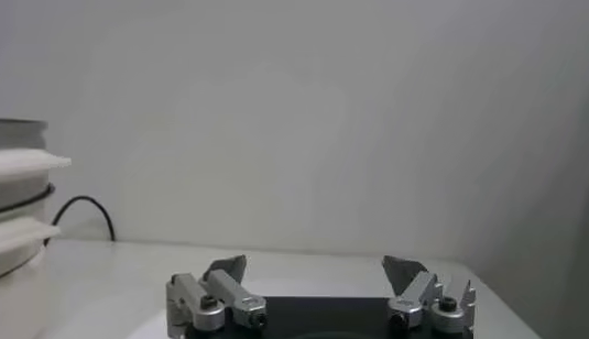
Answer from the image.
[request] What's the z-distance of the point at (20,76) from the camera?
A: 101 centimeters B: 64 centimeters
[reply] B
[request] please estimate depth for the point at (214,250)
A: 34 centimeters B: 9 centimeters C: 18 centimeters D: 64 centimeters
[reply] D
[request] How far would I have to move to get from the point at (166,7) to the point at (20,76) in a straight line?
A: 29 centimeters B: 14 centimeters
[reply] A
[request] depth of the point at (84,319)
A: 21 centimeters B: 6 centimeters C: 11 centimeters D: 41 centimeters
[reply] D
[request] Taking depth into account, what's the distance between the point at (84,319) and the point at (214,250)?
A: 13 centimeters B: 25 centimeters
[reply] B
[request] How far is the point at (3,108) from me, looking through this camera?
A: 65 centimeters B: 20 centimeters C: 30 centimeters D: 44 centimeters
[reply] A
